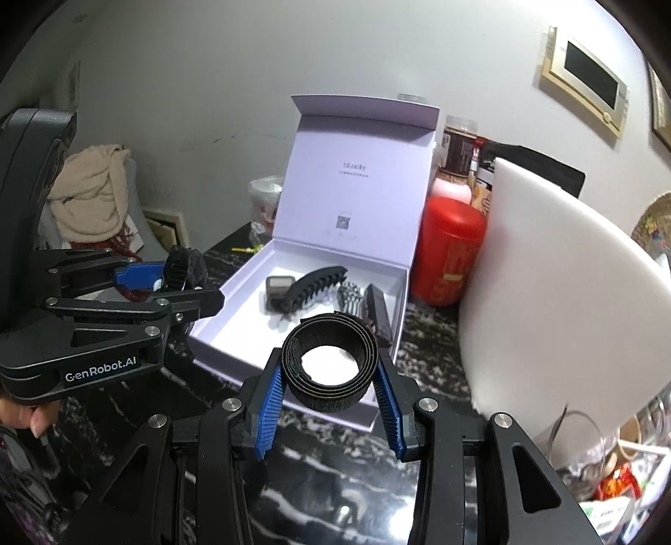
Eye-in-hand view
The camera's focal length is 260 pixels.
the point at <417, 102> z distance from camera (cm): 37
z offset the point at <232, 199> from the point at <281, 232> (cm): 31
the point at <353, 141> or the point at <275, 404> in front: point at <275, 404>
